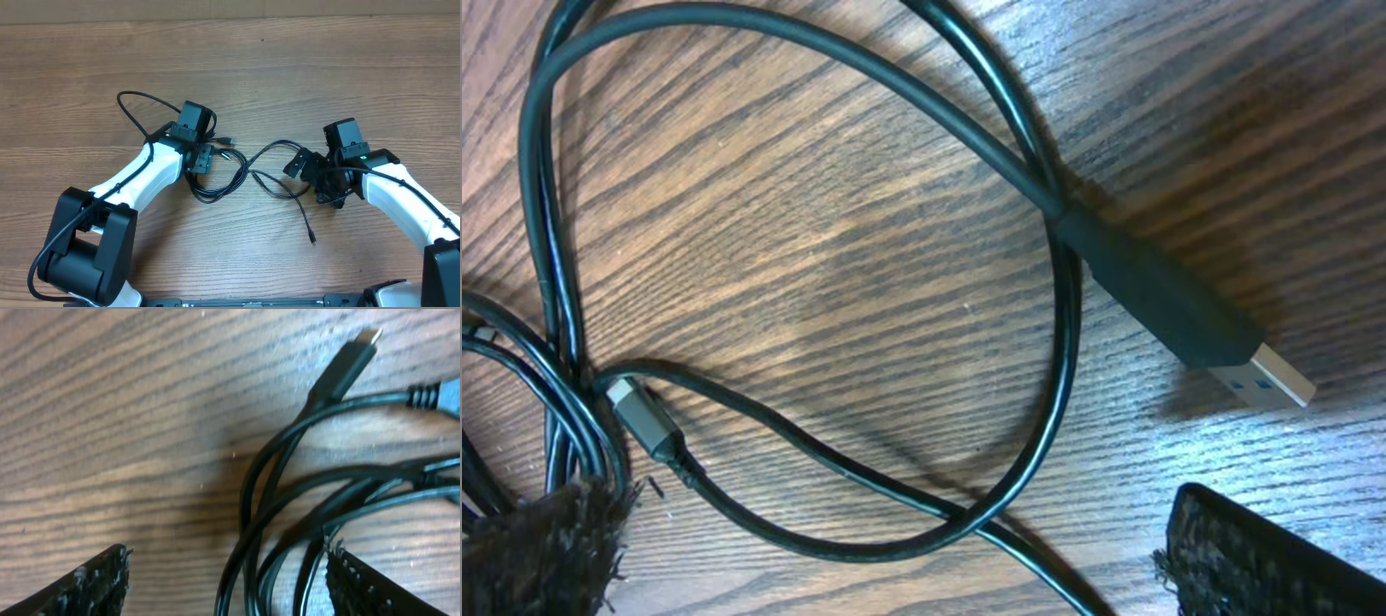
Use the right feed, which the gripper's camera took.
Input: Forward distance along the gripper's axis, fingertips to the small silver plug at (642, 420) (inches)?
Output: 2.7 in.
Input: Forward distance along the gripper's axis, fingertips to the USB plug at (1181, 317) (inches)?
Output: 0.3 in.
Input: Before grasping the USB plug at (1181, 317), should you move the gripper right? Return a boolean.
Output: True
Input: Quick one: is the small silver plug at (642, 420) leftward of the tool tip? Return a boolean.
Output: True
